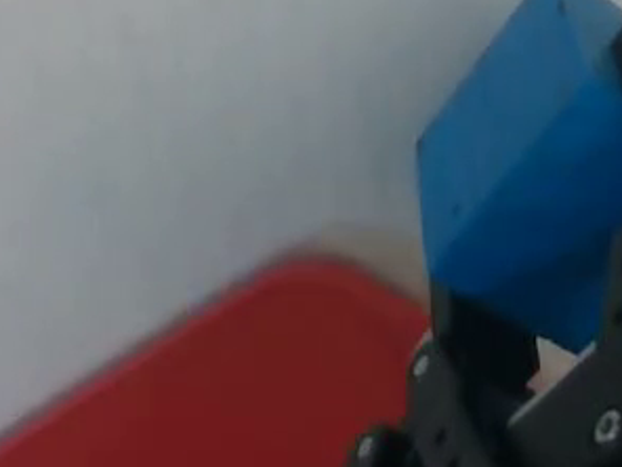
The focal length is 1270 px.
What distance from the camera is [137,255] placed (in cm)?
37.1

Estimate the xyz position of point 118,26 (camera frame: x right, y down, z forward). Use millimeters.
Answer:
(-48, -52, 333)

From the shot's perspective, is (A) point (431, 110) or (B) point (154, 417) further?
(B) point (154, 417)

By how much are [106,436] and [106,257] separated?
0.220 feet

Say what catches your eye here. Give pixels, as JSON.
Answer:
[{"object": "blue block", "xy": [526, 160]}]

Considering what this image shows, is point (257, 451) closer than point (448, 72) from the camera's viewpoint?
No

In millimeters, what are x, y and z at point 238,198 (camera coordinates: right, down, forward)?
(-20, -10, 360)

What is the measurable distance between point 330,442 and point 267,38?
0.139 m

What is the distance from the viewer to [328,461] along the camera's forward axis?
1.350ft

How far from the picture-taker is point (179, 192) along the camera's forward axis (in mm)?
360

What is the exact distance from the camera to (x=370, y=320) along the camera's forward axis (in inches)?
14.76

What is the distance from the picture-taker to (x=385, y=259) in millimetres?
371

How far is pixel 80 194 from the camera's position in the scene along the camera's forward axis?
1.183 ft

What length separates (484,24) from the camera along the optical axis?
13.01 inches

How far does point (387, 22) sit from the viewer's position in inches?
13.01

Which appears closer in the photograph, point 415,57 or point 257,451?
point 415,57

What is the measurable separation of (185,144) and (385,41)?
0.201 ft

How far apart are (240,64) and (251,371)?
100 mm
